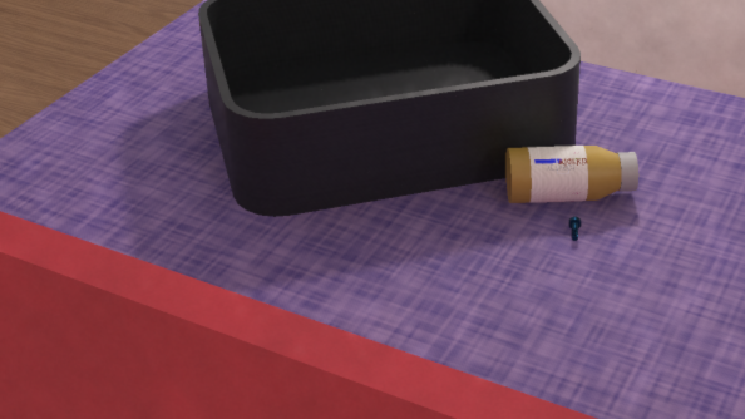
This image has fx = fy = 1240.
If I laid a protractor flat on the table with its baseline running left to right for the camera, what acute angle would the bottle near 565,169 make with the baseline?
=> 1°.
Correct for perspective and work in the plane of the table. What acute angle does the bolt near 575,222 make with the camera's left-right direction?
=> 82°.
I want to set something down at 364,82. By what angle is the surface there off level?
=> 0°.
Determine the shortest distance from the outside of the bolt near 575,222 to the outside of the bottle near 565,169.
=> 1.9 cm.
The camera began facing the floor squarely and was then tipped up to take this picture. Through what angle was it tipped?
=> 54°.
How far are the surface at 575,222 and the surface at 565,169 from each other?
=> 4.0 cm.
